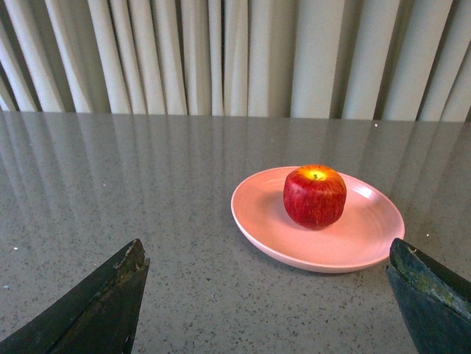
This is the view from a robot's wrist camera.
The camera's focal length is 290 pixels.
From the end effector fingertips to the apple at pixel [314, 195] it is 221 millimetres.
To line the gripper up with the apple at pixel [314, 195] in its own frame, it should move 75 millimetres to the right and 98 millimetres down.
